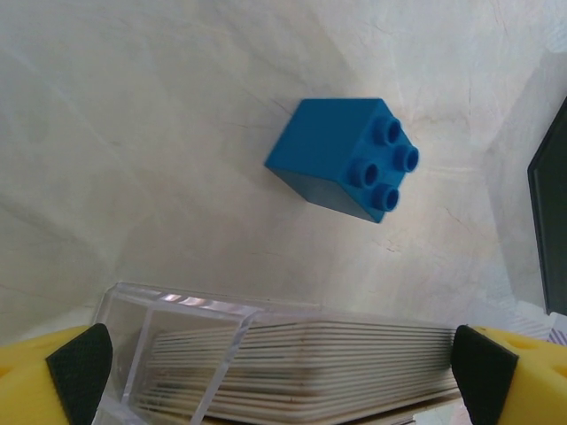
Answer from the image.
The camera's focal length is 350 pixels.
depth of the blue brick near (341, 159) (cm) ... 10.9
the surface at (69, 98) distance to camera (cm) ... 9.1
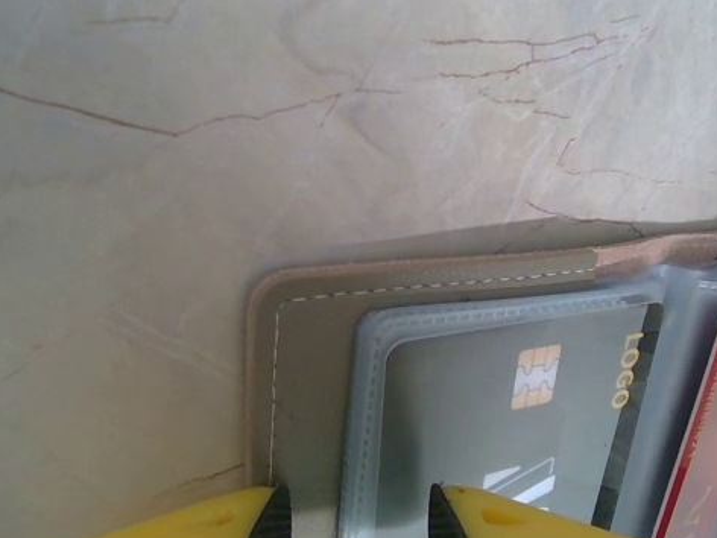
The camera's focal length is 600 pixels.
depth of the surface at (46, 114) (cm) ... 6.2
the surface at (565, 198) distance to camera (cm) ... 10.2
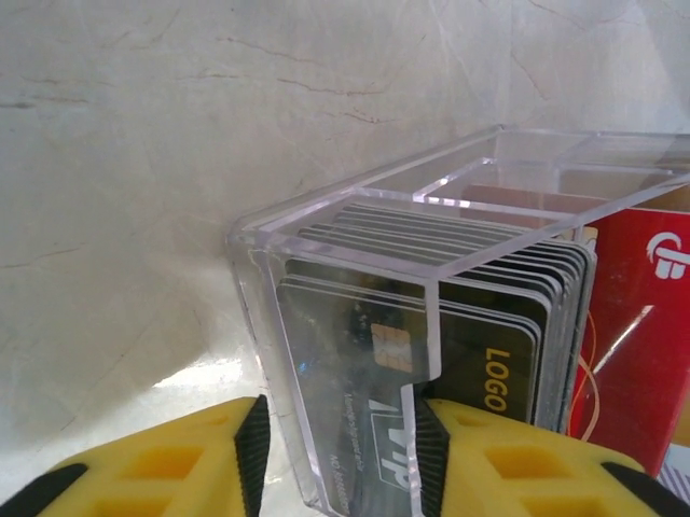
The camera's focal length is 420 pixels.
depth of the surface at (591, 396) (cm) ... 11.1
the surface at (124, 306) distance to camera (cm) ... 8.7
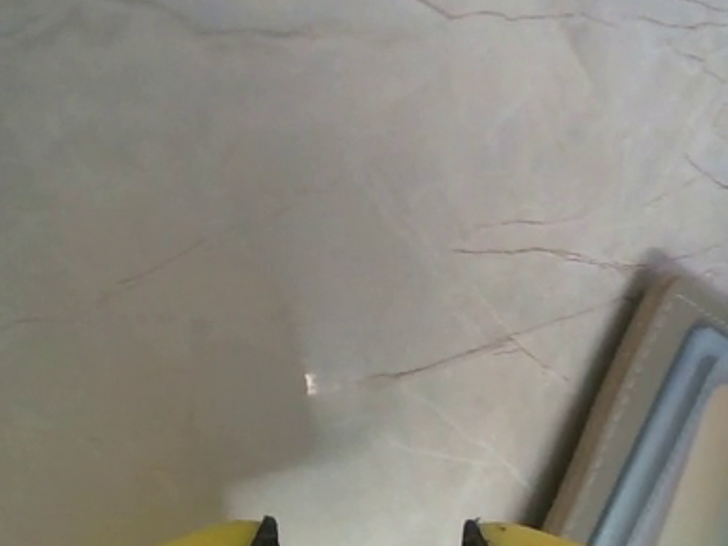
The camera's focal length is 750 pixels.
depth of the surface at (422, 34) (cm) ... 9.3
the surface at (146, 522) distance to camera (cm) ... 9.2
